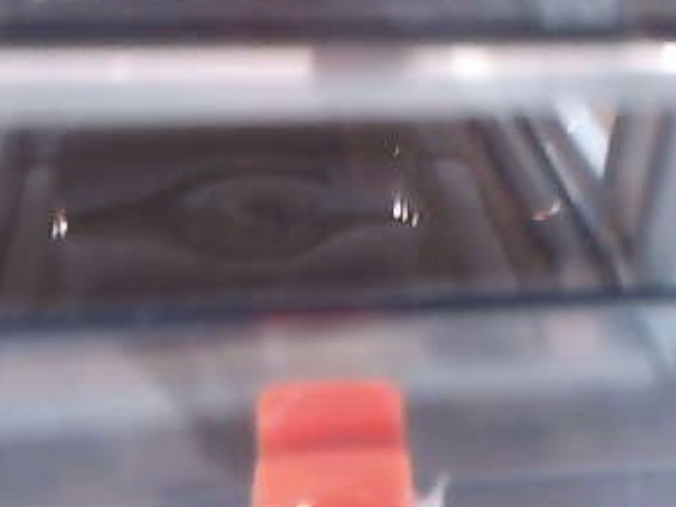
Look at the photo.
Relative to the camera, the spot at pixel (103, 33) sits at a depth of 13.0 cm.
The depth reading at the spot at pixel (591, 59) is 13.6 cm.
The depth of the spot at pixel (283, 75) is 13.1 cm.
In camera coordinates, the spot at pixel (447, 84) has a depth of 13.5 cm.
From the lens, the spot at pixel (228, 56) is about 13.1 cm away.
